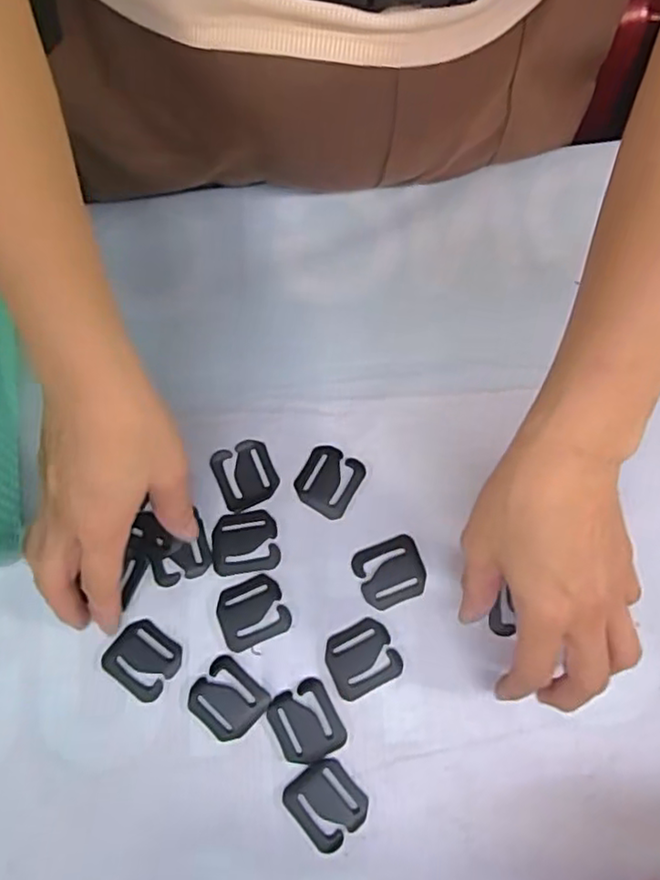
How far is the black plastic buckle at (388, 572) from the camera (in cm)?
36.1
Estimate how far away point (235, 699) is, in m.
0.342
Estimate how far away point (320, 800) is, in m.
0.327
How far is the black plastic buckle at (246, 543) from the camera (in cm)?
36.8
